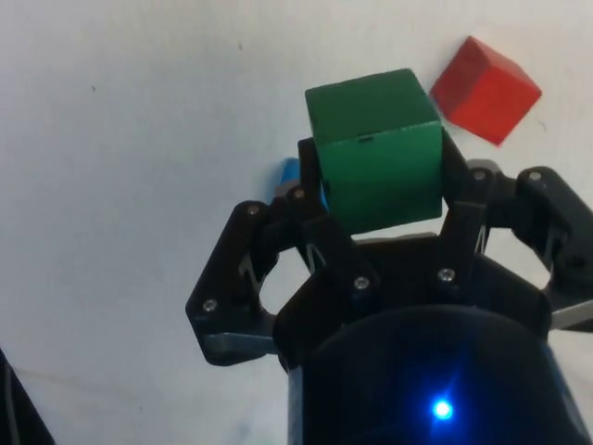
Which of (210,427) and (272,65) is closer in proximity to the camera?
(272,65)

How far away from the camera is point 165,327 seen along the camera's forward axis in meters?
0.59

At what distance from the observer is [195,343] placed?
61.4 cm

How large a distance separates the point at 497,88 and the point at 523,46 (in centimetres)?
6.3

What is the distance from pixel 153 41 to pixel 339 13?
0.13 m

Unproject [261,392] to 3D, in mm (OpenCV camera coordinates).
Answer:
(-44, 193, 681)

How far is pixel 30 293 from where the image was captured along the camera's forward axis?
0.55 metres

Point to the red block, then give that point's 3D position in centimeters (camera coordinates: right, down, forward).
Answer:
(485, 91), at (12.9, -9.8, 39.4)

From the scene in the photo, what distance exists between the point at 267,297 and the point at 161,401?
0.21m

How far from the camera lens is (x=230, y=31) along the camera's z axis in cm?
40.3

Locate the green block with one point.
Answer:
(376,162)

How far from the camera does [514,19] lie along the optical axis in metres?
0.41

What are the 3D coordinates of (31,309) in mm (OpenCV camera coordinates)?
(-263, 75, 560)

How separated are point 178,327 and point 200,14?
0.33 metres

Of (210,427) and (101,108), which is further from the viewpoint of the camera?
(210,427)

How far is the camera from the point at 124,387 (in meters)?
0.65

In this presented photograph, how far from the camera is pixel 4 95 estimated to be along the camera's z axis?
421mm

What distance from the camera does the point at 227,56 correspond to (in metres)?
0.41

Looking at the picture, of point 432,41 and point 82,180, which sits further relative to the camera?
point 82,180

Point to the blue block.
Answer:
[289, 177]
